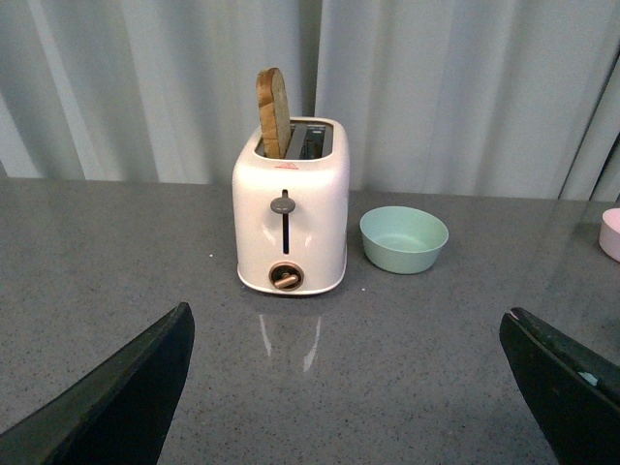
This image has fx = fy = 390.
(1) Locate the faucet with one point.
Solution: The camera can't see the faucet from here.
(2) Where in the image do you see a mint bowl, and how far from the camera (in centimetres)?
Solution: <404, 240>, 57.8 cm
